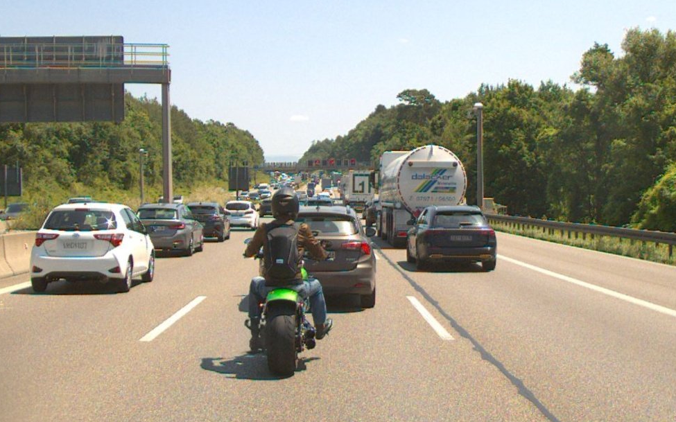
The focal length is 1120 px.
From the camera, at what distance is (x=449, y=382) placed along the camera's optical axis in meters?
9.87

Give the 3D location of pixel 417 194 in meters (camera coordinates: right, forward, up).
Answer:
(2.69, 37.66, 0.54)

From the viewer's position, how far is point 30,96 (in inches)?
2179

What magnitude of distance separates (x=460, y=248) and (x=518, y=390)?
1602 centimetres

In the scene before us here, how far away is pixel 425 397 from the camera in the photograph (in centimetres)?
916

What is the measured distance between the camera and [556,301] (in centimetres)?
1827

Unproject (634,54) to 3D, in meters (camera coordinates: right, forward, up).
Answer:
(20.25, 75.90, 10.20)

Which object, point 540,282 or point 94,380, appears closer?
point 94,380

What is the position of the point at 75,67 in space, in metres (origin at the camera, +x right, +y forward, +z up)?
(-12.60, 54.12, 6.59)

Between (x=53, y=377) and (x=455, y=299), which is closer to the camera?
(x=53, y=377)

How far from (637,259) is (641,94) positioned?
46.0 m

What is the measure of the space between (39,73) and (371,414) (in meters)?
48.6

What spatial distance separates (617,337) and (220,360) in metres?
4.91

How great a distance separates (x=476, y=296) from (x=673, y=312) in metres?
3.86

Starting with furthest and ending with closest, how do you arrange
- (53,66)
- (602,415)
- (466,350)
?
(53,66), (466,350), (602,415)

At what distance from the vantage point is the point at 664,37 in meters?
74.9

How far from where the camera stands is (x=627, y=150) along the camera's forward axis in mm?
69293

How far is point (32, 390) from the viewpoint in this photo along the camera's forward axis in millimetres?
9398

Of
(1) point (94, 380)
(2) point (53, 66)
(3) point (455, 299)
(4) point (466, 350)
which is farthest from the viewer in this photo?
(2) point (53, 66)

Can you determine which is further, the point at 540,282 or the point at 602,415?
the point at 540,282

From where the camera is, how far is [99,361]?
36.7ft

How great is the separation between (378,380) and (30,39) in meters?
48.9

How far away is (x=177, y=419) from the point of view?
8.16 m
